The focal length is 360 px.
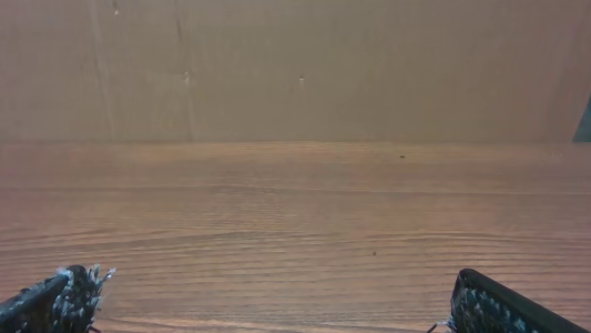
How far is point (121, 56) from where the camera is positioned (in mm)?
571

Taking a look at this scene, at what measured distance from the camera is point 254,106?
60.8 cm

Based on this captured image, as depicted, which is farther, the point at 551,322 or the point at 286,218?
the point at 286,218

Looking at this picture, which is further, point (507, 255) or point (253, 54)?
point (253, 54)

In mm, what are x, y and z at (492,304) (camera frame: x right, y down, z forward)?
(43, 30, 82)

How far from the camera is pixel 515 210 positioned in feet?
1.474

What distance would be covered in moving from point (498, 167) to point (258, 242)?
387 millimetres

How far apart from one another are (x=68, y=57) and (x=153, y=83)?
0.146 meters

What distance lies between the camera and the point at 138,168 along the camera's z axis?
21.39 inches

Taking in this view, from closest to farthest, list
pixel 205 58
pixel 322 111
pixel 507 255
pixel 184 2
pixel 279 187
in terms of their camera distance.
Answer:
pixel 507 255
pixel 279 187
pixel 184 2
pixel 205 58
pixel 322 111

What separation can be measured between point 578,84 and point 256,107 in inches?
20.67

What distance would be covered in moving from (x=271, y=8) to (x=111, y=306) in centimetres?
45.0

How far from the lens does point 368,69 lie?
0.583m

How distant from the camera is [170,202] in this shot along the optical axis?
0.459 metres

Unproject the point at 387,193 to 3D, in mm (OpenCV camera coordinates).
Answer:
(121, 36, 483)

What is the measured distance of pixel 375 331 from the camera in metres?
0.296

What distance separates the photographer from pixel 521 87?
0.596 m

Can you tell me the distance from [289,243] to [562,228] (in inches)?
12.14

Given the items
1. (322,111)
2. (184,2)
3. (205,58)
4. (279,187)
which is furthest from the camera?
(322,111)

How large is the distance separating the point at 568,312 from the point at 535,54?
421 mm

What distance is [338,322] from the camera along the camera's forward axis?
303 mm

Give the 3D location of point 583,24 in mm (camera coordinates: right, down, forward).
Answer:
(436, -215, 554)

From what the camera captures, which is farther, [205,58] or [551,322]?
[205,58]
